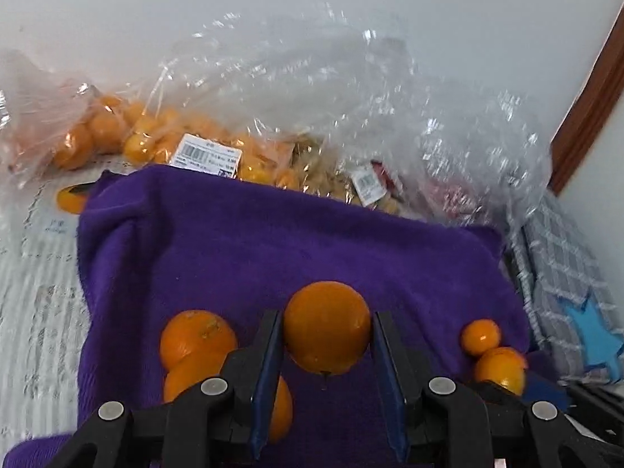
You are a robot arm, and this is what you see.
Q: Quick check: width of the orange at [327, 318]? Use m. Digits only.
A: 0.029
Q: Report the depth value at the purple towel at [170, 241]. Use m. Digits only.
A: 0.226
